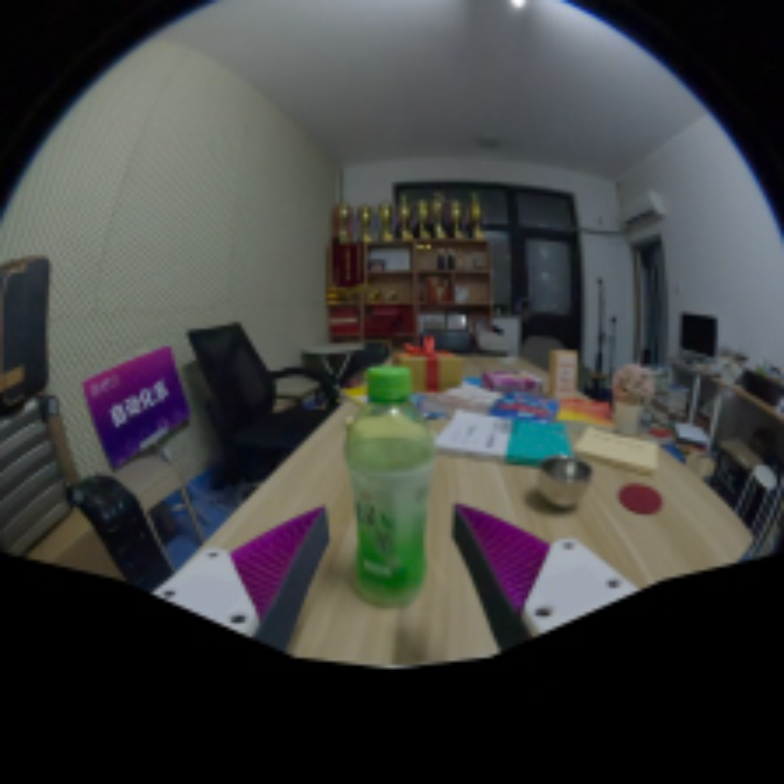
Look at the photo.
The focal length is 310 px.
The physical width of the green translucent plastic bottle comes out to 49 mm.
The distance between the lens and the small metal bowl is 332 mm.
